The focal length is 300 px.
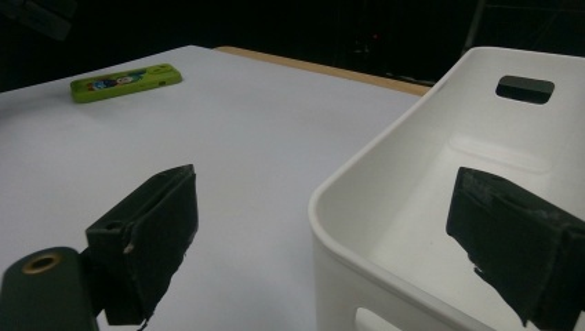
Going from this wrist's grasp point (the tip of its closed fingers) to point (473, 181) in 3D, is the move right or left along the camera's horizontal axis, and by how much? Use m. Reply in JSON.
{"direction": "right", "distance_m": 0.040}

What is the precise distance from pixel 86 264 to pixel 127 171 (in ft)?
0.81

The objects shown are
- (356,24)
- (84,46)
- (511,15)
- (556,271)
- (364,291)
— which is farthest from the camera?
(356,24)

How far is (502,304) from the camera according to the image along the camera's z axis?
6.62 inches

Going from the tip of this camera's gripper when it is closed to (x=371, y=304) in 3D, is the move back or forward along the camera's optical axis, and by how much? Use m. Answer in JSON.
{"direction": "back", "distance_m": 0.023}

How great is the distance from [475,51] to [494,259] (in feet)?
0.81

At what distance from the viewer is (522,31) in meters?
1.51

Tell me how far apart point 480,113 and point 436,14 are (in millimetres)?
1975

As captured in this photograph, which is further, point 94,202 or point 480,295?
point 94,202

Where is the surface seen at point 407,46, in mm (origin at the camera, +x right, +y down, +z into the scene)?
(807, -828, 2086)

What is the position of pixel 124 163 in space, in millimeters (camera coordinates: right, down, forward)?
(-165, -1, 294)

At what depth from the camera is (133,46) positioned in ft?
3.53

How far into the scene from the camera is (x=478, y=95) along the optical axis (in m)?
0.28

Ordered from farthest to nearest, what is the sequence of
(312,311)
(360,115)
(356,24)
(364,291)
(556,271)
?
(356,24)
(360,115)
(312,311)
(364,291)
(556,271)

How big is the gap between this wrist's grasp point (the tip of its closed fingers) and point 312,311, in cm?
9.6

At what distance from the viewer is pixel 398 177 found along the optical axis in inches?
7.50

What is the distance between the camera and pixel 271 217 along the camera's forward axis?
0.23 metres

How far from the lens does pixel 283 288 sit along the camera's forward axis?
0.18 m

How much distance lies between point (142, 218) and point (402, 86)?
1.626 ft

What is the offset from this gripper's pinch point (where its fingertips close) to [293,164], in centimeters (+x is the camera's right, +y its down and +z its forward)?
(-0.8, -0.6, 17.4)

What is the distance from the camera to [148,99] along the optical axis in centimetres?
41.9

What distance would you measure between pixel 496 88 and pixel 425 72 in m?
2.06

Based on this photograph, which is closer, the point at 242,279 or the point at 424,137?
the point at 242,279

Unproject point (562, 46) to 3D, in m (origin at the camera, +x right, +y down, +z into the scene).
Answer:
(1.314, -0.576, 1.452)

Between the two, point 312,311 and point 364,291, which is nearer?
point 364,291

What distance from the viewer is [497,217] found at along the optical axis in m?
0.07

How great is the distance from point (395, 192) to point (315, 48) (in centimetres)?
147.3
